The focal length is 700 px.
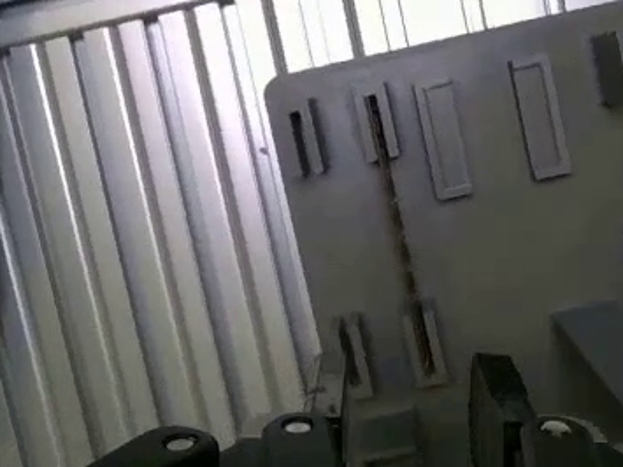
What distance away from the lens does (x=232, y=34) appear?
34.5 centimetres

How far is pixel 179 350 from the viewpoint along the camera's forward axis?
0.374 m

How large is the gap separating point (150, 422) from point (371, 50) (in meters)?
0.226

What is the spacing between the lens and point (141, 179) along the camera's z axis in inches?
14.23

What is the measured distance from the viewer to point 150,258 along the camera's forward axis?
36.8 centimetres

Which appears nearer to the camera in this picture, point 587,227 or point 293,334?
point 587,227

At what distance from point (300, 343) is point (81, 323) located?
0.116 m

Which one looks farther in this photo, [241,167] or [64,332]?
[64,332]

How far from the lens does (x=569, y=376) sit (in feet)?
1.143

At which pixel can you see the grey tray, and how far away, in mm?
(581, 246), 335 mm

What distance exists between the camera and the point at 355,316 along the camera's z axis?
351mm

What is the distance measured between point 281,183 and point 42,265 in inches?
5.27

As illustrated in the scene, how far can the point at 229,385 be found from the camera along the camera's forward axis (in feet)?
1.232

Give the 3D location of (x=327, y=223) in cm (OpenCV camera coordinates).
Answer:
(0.8, -0.5, 34.7)

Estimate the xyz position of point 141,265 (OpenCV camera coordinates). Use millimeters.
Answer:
(-88, 16, 370)

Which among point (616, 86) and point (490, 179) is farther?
point (490, 179)

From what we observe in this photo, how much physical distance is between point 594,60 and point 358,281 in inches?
6.18

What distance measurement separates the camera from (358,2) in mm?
333
